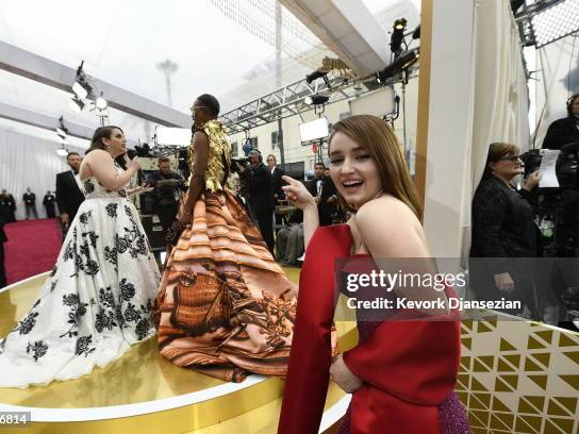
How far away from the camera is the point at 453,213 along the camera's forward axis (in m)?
1.69

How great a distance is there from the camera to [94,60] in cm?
653

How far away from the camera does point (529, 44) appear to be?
5134mm

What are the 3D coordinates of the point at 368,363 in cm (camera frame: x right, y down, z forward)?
(18, 34, 67)

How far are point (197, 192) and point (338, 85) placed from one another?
6.07 m

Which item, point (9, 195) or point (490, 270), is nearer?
point (490, 270)

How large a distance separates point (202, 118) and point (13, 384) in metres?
2.01

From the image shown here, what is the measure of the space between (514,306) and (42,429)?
8.15 feet

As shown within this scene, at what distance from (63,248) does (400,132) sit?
8.11m

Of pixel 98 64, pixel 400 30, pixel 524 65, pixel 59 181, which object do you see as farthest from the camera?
pixel 98 64

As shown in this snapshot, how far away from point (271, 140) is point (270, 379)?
1140cm

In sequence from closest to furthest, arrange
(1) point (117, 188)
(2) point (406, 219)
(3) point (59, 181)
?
1. (2) point (406, 219)
2. (1) point (117, 188)
3. (3) point (59, 181)

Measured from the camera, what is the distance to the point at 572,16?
4.56 m

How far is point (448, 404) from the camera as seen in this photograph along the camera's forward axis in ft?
2.42

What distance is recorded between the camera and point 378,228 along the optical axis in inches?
25.1

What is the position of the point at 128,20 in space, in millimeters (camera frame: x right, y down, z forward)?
(-2738, -3323, 4751)

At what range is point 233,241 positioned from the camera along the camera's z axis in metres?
2.08

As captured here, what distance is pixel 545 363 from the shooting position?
3.78ft

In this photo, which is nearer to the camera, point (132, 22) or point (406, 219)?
point (406, 219)

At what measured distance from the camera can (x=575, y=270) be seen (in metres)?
2.32

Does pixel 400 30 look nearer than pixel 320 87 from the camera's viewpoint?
Yes

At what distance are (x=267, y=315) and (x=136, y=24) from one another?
5593 millimetres

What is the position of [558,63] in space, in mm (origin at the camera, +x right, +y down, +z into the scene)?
(4582, -2632, 5175)
